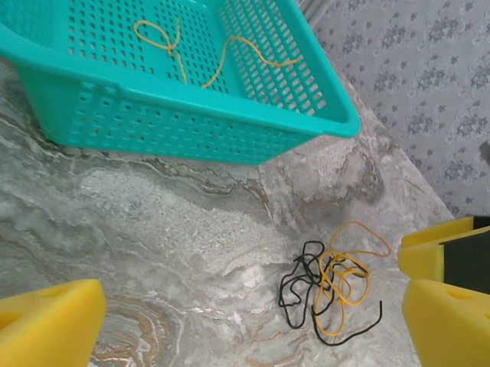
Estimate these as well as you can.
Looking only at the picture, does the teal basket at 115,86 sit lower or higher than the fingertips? Higher
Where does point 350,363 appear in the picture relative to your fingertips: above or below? Below
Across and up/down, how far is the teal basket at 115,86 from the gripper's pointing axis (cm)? 6.4 centimeters left and 5.3 centimeters up
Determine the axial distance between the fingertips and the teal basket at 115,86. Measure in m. Around 0.076 meters
